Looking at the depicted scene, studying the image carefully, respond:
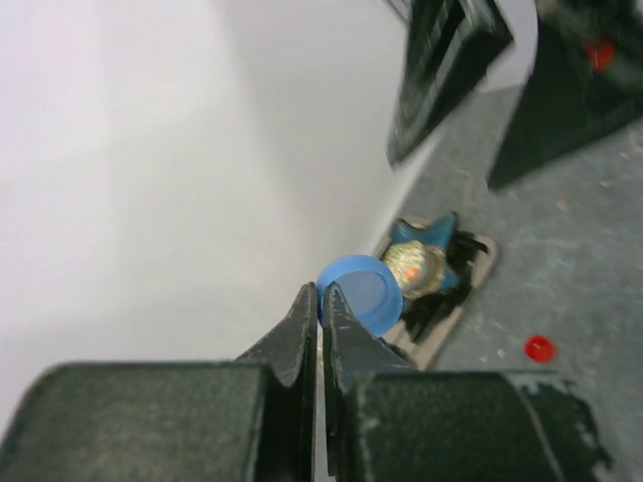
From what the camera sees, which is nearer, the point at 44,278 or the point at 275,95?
the point at 44,278

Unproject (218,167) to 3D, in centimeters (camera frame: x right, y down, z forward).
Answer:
(-18.8, -13.0, 68.0)

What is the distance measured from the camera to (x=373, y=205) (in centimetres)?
84.5

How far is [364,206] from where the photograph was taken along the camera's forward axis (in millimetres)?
835

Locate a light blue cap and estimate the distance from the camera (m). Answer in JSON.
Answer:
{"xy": [361, 293], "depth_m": 0.152}

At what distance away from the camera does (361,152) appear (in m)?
0.813

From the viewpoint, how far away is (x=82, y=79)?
56.7cm

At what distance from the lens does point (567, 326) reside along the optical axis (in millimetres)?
465

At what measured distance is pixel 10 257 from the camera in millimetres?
552

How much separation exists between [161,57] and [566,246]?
0.657 metres

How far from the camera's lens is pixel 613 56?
16.0 centimetres

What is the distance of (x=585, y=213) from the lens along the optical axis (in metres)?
0.523

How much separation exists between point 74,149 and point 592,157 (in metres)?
0.752

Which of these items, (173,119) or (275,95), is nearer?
(173,119)

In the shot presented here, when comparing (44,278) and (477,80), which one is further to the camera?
(44,278)

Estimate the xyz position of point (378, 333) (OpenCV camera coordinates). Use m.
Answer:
(0.020, 0.035, 0.151)

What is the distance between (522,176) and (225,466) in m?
0.235

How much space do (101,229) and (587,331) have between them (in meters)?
0.677
